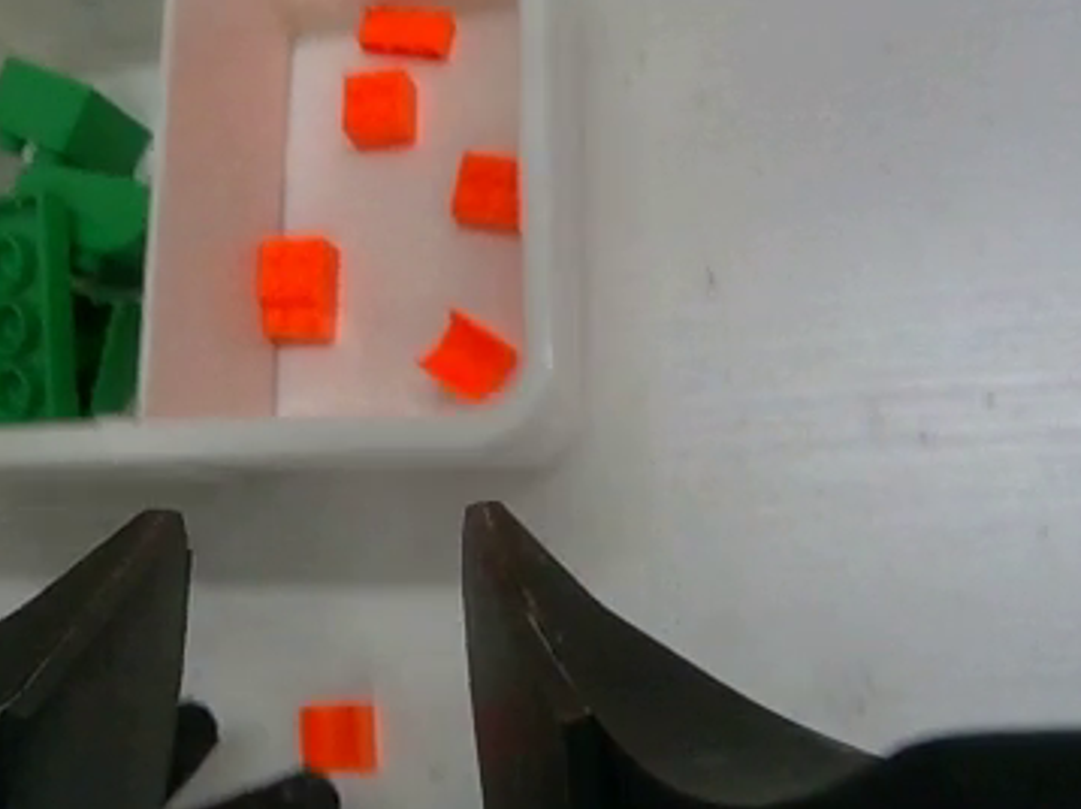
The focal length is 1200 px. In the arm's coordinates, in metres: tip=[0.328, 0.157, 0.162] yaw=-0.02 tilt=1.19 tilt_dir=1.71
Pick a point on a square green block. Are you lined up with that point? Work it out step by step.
Square green block: pixel (40, 110)
Where the gripper would land, going straight down: (565, 616)
Gap right in the picture: about -0.119 m
Gap up in the picture: about 0.130 m
Picture right, in the arm's axes = (cos(yaw), sin(yaw)) = (cos(-0.02), sin(-0.02)) = (1.000, -0.020)
Picture up, in the arm's axes = (-sin(yaw), cos(yaw)) = (0.020, 1.000)
Move = gap right * picture right + gap up * picture up = -0.119 * (1.000, -0.020) + 0.130 * (0.020, 1.000) = (-0.116, 0.132) m
Target = tip + move = (0.328, 0.157) + (-0.116, 0.132) = (0.212, 0.289) m
Length of the move = sqrt((-0.116)^2 + 0.132^2) = 0.176 m
Lined up (within 0.02 m)? 0.176 >= 0.02, so no
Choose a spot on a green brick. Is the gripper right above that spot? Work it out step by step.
Green brick: pixel (7, 239)
Where the gripper would land, going straight down: (565, 616)
Gap right in the picture: about -0.118 m
Gap up in the picture: about 0.090 m
Picture right, in the arm's axes = (cos(yaw), sin(yaw)) = (cos(-0.02), sin(-0.02)) = (1.000, -0.020)
Picture up, in the arm's axes = (-sin(yaw), cos(yaw)) = (0.020, 1.000)
Move = gap right * picture right + gap up * picture up = -0.118 * (1.000, -0.020) + 0.090 * (0.020, 1.000) = (-0.116, 0.092) m
Target = tip + move = (0.328, 0.157) + (-0.116, 0.092) = (0.212, 0.249) m
Length of the move = sqrt((-0.116)^2 + 0.092^2) = 0.148 m
Lined up (within 0.02 m)? 0.148 >= 0.02, so no
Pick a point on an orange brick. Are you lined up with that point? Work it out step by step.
Orange brick: pixel (490, 173)
Where the gripper would land, going straight down: (565, 616)
Gap right in the picture: about -0.008 m
Gap up in the picture: about 0.103 m
Picture right, in the arm's axes = (cos(yaw), sin(yaw)) = (cos(-0.02), sin(-0.02)) = (1.000, -0.020)
Picture up, in the arm's axes = (-sin(yaw), cos(yaw)) = (0.020, 1.000)
Move = gap right * picture right + gap up * picture up = -0.008 * (1.000, -0.020) + 0.103 * (0.020, 1.000) = (-0.006, 0.103) m
Target = tip + move = (0.328, 0.157) + (-0.006, 0.103) = (0.322, 0.260) m
Length of the move = sqrt((-0.006)^2 + 0.103^2) = 0.103 m
Lined up (within 0.02 m)? 0.103 >= 0.02, so no
